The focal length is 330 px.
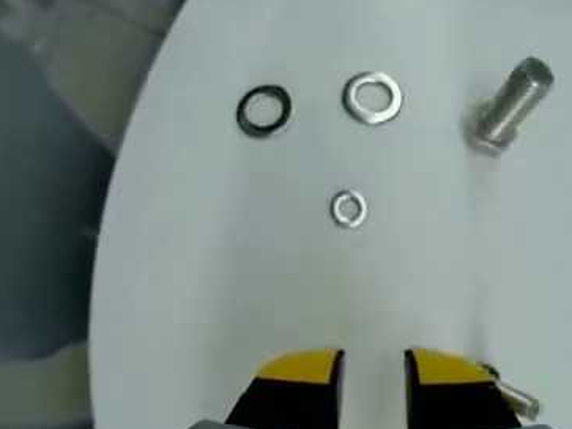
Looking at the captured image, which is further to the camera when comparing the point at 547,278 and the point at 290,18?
the point at 290,18

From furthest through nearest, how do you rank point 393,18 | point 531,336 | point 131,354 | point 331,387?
1. point 393,18
2. point 131,354
3. point 531,336
4. point 331,387

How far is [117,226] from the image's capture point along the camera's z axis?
194 millimetres

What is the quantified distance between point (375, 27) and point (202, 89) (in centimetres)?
12.4

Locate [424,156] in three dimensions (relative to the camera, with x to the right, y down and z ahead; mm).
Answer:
(76, -32, 172)

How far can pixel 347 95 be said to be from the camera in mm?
186

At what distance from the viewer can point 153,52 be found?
251 mm

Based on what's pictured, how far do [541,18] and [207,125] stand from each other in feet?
0.916

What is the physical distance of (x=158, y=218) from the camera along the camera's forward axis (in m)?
0.190

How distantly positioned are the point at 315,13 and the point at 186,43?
0.321ft

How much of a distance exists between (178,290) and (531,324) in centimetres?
19.8

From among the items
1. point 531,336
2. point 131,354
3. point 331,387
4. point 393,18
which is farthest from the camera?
point 393,18

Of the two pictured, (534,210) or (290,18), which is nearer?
(534,210)

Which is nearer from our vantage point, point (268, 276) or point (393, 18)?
point (268, 276)

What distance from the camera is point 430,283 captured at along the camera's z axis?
0.156 meters

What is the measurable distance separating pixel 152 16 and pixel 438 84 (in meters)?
0.249

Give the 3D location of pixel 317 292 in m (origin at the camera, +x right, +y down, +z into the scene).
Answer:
(0.015, 0.039, 0.165)

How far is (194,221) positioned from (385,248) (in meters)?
0.106

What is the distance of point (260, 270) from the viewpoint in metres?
0.173

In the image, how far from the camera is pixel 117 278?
0.186m

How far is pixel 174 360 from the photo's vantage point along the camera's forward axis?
170 mm

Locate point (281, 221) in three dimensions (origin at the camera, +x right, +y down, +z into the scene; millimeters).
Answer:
(-3, 4, 177)

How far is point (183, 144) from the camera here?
0.649 ft
